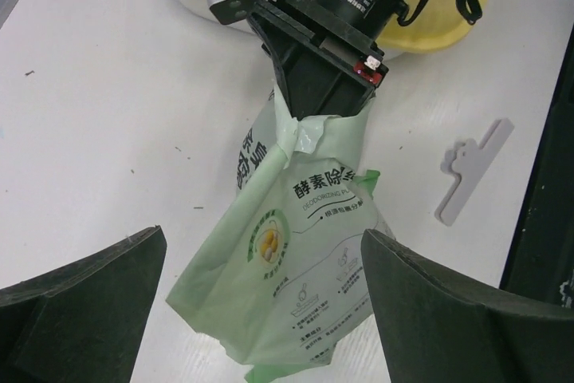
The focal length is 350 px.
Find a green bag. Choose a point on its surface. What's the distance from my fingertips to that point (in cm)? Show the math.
Where the fingertips would meet: pixel (263, 234), depth ≈ 14.9 cm
Green bag: pixel (269, 291), depth ≈ 24.5 cm
Ahead = object depth − fingertip depth = 24.5 − 14.9 = 9.6 cm
Right of the fingertips ≈ 0.1 cm
Down from the fingertips ≈ 5.2 cm
Straight-line distance = √(ahead² + right² + down²) = √(9.6² + 0.1² + 5.2²) = 10.9 cm
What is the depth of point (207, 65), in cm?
44.2
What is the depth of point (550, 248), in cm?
38.6
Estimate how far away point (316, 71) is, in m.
0.238
